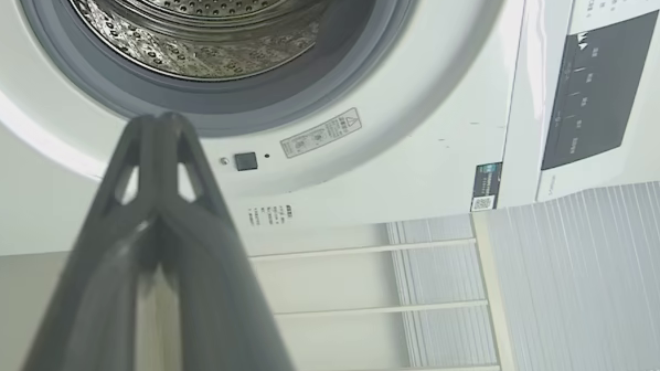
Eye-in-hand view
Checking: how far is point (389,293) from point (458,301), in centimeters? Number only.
23.3
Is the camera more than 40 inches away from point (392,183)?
No
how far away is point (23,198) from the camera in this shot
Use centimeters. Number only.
55.8
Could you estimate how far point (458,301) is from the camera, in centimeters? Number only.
213.8
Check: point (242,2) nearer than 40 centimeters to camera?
No
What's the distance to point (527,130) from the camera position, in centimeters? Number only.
58.8
